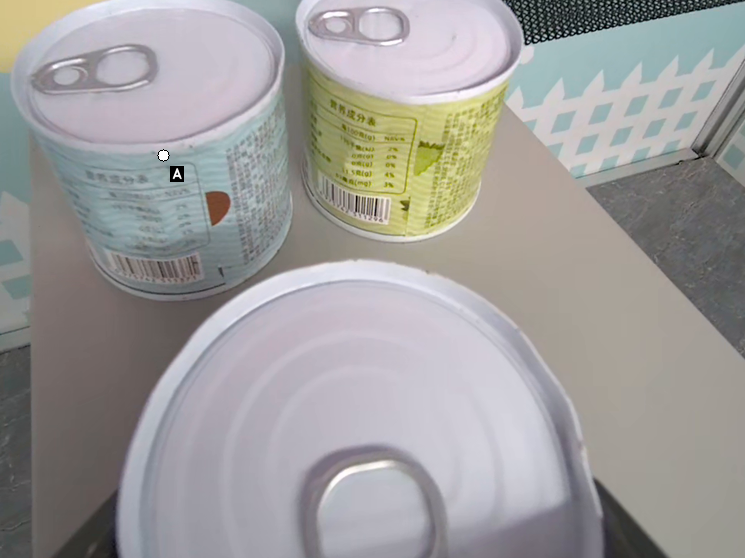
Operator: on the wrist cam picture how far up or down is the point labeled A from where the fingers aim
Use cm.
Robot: 4.2 centimetres up
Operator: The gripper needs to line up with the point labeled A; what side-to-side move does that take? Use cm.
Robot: 4.8 centimetres left
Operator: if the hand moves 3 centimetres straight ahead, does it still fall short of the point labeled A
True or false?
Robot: True
